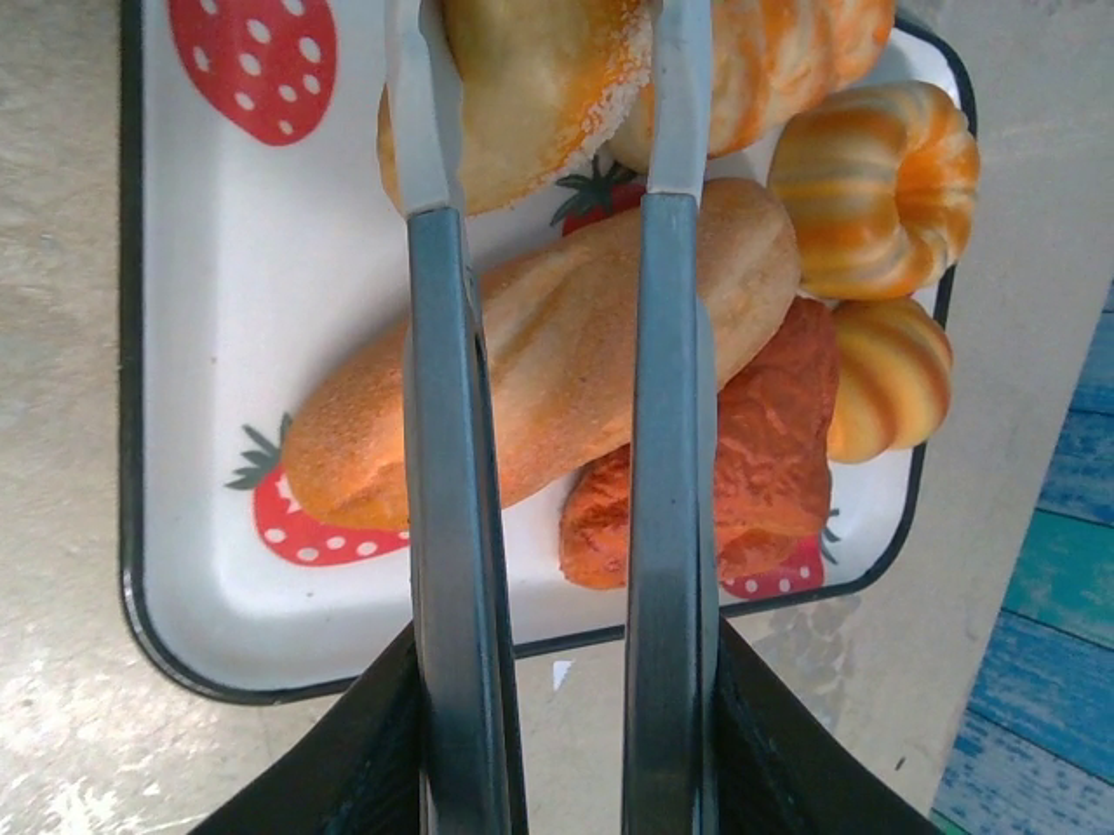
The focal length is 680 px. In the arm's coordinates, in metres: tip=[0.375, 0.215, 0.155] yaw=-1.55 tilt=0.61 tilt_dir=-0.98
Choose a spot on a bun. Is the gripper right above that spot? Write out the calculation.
Bun: pixel (523, 87)
Spot straight below the gripper: (567, 645)
Gap right in the image ≈ 0.019 m (as if seen from straight overhead; perspective puts the point's pixel left of the landing spot)
Gap up in the image ≈ 0.089 m
Image right, in the arm's axes = (cos(yaw), sin(yaw)) = (cos(-1.55), sin(-1.55)) = (0.021, -1.000)
Image up, in the arm's axes = (-sin(yaw), cos(yaw)) = (1.000, 0.021)
Move = gap right × image right + gap up × image up = 0.019 × (0.021, -1.000) + 0.089 × (1.000, 0.021) = (0.089, -0.017) m
Target = tip + move = (0.375, 0.215) + (0.089, -0.017) = (0.464, 0.198) m
Length of the move = √(0.089² + (-0.017)²) = 0.091 m
Lined up (within 0.02 m)? 0.091 ≥ 0.02, so no
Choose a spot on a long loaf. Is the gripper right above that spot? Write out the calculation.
Long loaf: pixel (557, 364)
Spot straight below the gripper: (567, 645)
Gap right in the image ≈ 0.052 m
Gap up in the image ≈ 0.030 m
Image right, in the arm's axes = (cos(yaw), sin(yaw)) = (cos(-1.55), sin(-1.55)) = (0.021, -1.000)
Image up, in the arm's axes = (-sin(yaw), cos(yaw)) = (1.000, 0.021)
Move = gap right × image right + gap up × image up = 0.052 × (0.021, -1.000) + 0.030 × (1.000, 0.021) = (0.031, -0.051) m
Target = tip + move = (0.375, 0.215) + (0.031, -0.051) = (0.406, 0.164) m
Length of the move = √(0.031² + (-0.051)²) = 0.060 m
Lined up (within 0.02 m)? 0.060 ≥ 0.02, so no
